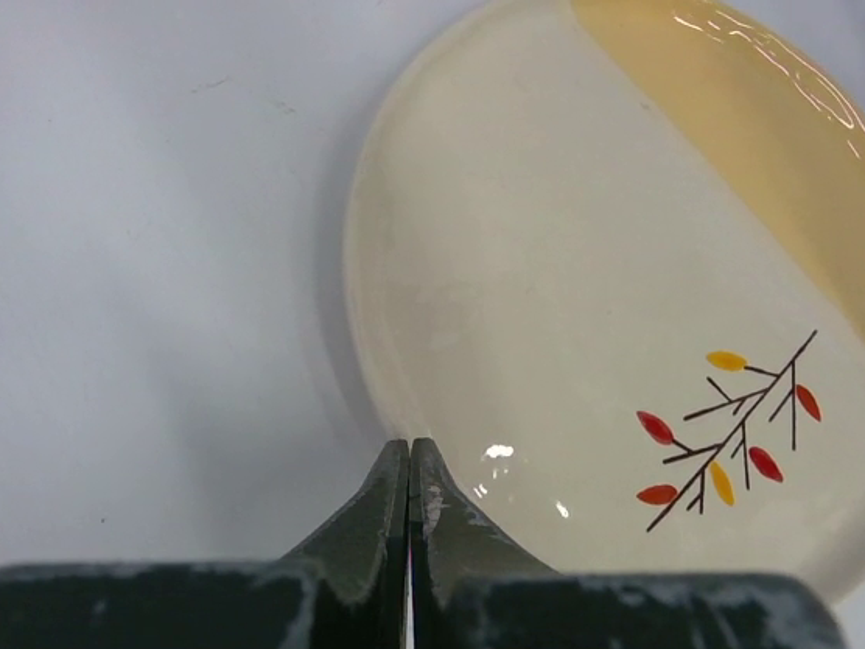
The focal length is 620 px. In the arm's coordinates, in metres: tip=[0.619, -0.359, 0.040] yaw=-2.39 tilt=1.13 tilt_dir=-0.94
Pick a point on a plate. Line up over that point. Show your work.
Plate: pixel (624, 248)
Going straight down, the gripper lands at: (386, 465)
Error right in the picture ≈ 0.069 m
Error up in the picture ≈ 0.062 m
Picture right, in the arm's axes = (cos(yaw), sin(yaw)) = (cos(-2.39), sin(-2.39)) = (-0.731, -0.683)
Picture up, in the arm's axes = (-sin(yaw), cos(yaw)) = (0.683, -0.731)
Move = error right * picture right + error up * picture up = 0.069 * (-0.731, -0.683) + 0.062 * (0.683, -0.731) = (-0.008, -0.092) m
Target = tip + move = (0.619, -0.359) + (-0.008, -0.092) = (0.611, -0.451) m
Length of the move = sqrt((-0.008)^2 + (-0.092)^2) = 0.092 m
Lined up before moving (within 0.02 m)? 0.092 >= 0.02, so no
